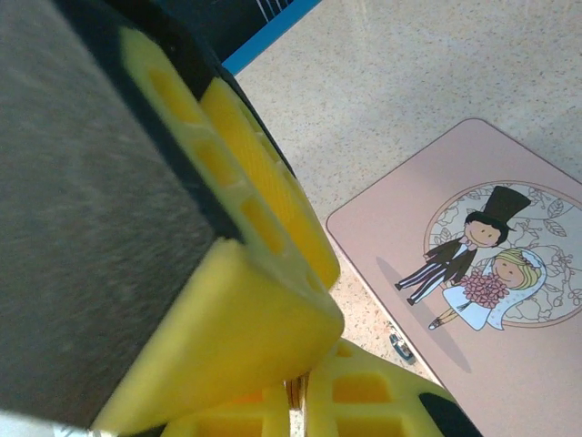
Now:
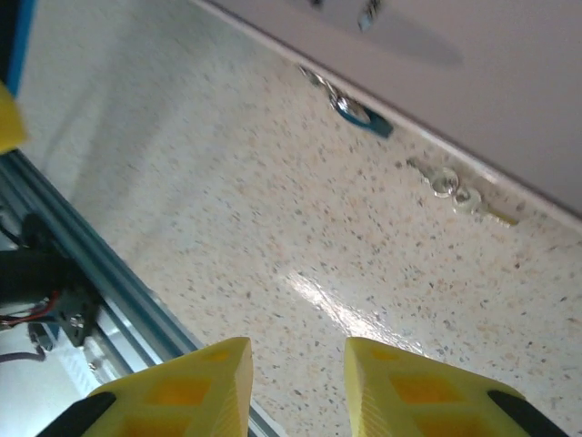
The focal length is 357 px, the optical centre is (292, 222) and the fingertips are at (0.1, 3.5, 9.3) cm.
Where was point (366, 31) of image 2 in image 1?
[430, 330]
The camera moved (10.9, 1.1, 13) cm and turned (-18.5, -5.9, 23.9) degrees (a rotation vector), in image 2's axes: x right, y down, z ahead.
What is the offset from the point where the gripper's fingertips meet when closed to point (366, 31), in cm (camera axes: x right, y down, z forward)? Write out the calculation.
Same point in image 1: (430, 330)
Lens distortion: small
With the camera's turn undone = (430, 330) rotated by (18.5, 5.9, -23.9) degrees = (480, 143)
Parallax in x = 480 − 366 = 114 px
Pixels from centre = 480 − 292 = 188 px
Depth = (focal length × move right − pixels from centre × move ahead) ÷ parallax = (357 × 10.9 − 188 × 13) ÷ 114 = (3891.3 − 2444) ÷ 114 = 1447.3 ÷ 114 = 12.7 cm
Right of the camera = (x − centre x) × depth ÷ focal length = (366 − 292) × 12.7 ÷ 357 = 2.6 cm
Down from the camera = (y − centre y) × depth ÷ focal length = (31 − 222) × 12.7 ÷ 357 = -6.8 cm
From the fingertips = (right, down, depth) − fingertips = (2.6, -6.8, 12.7) − (0.1, 3.5, 9.3) = (2.5, -10.3, 3.4) cm
Between the fingers? no
